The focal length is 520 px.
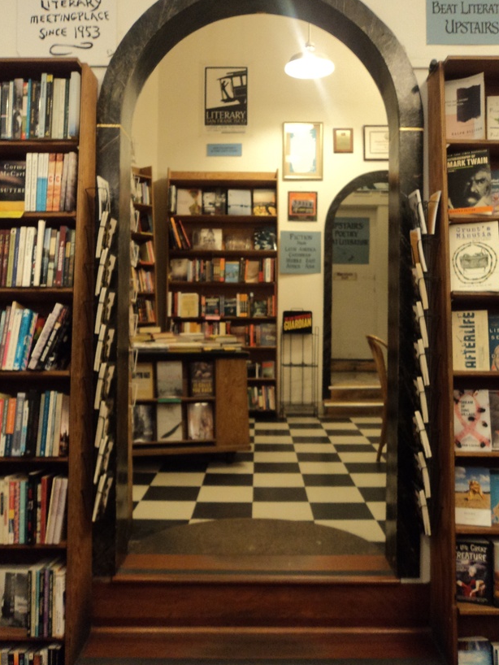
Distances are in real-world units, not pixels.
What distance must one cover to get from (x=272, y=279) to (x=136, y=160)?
1.90 m

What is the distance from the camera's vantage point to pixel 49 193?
2.05 m

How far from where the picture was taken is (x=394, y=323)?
2217 millimetres

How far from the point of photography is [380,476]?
372 cm

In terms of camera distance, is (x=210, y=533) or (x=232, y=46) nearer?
(x=210, y=533)

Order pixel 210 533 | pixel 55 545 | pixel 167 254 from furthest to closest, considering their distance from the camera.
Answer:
pixel 167 254
pixel 210 533
pixel 55 545

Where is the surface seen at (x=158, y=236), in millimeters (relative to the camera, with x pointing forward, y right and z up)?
(5659, -997, 1054)

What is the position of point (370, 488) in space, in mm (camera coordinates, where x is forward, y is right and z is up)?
(3488, 807, -1031)

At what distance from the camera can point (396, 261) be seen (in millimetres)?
2188

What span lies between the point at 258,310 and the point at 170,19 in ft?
12.0

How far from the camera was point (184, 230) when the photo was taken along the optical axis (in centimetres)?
557

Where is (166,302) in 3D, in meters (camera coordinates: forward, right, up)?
(5.59, -0.89, 0.32)

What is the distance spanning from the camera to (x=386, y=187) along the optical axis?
24.3 ft

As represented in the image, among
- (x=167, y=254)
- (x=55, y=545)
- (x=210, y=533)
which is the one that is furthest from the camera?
(x=167, y=254)

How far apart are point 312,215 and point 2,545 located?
4447 millimetres

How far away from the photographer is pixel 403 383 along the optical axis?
2.15 metres

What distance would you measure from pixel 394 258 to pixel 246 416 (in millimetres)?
2125

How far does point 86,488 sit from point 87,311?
706 millimetres

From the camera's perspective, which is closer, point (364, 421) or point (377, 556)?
point (377, 556)

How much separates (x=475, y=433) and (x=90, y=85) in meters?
2.07

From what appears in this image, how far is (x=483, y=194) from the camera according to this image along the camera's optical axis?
198 centimetres

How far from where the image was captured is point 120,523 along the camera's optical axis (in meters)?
2.30
